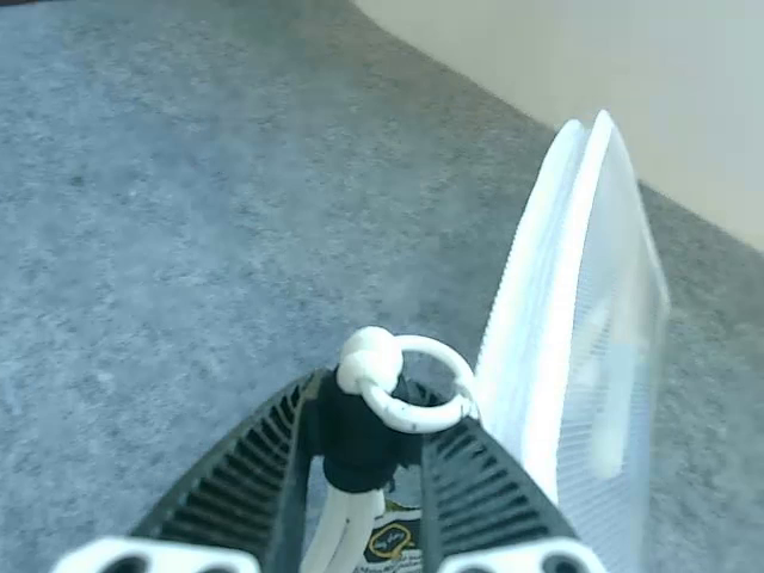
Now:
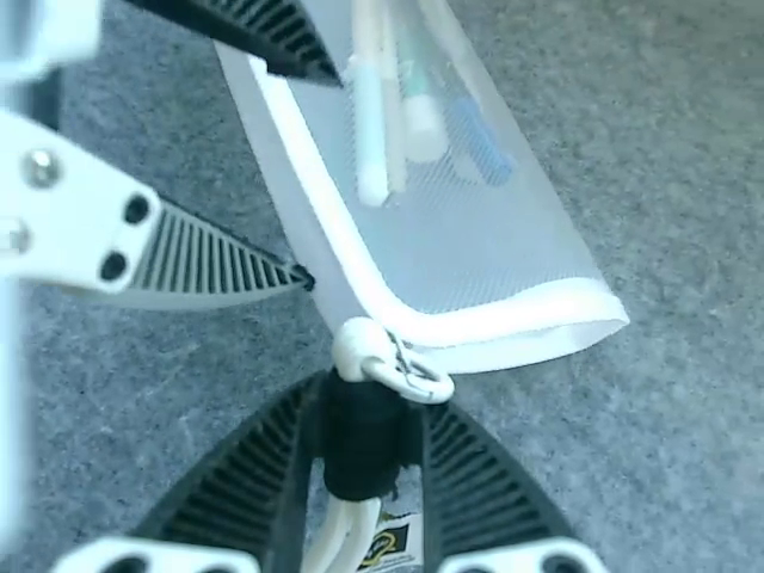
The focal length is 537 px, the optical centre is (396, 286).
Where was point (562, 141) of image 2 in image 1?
[693, 463]
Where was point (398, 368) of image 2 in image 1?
moved
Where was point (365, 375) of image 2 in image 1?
moved
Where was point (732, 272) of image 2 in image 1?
out of view
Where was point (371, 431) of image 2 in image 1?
moved
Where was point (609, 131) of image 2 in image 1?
[743, 460]
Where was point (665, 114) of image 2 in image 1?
out of view
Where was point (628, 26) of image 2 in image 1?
[747, 342]
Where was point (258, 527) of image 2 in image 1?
on the gripper
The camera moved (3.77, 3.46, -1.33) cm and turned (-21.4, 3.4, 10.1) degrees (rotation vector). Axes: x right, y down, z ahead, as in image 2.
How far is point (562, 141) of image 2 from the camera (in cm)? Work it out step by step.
Same point in image 1: (693, 463)
Lens distortion: small
Without the rotation = (693, 463) rotated by (21.4, -3.4, -10.1) degrees = (651, 207)
Disparity in x = 651 − 562 = 89 px
Pixels from centre = 651 − 396 = 255 px
Depth = (focal length × move right − pixels from centre × move ahead) / disparity = (537 × 3.77 − 255 × (-1.33)) / 89 = (2024.49 − (-339.15)) / 89 = 2363.64 / 89 = 26.6 cm
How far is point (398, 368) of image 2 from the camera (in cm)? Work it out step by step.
Same point in image 1: it moved, so can't triangulate
Depth ≈ 11.8 cm
